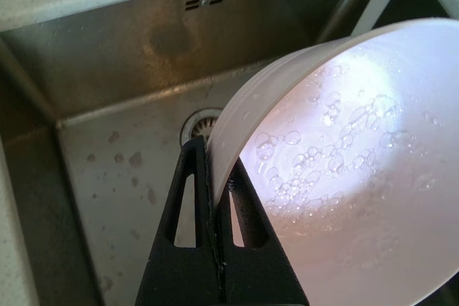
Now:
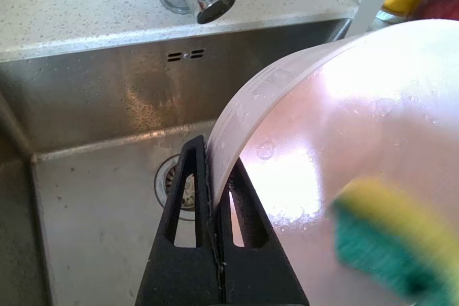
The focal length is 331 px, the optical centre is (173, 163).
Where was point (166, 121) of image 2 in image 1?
[187, 75]
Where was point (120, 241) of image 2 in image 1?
[151, 200]
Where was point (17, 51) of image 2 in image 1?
[28, 14]
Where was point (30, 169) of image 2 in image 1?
[56, 136]
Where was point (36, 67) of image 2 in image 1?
[49, 30]
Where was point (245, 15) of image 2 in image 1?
out of view
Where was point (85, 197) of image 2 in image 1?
[113, 159]
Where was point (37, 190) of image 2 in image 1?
[65, 155]
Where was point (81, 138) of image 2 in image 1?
[102, 100]
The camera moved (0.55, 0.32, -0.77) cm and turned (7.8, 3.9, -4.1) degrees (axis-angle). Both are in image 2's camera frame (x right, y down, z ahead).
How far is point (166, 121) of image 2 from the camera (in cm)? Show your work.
Match in image 1: (187, 75)
Lens distortion: small
With the camera's turn undone = (187, 75) rotated by (-7.8, -3.9, 4.1) degrees = (169, 122)
Parallax in x = 169 − 166 = 3 px, too small to triangulate
Depth ≈ 57.5 cm
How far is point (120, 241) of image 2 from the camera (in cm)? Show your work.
Match in image 1: (151, 200)
Lens distortion: small
With the camera's turn undone = (151, 200) rotated by (-7.8, -3.9, 4.1) degrees = (123, 244)
Parallax in x = 123 − 120 = 3 px, too small to triangulate
Depth ≈ 50.4 cm
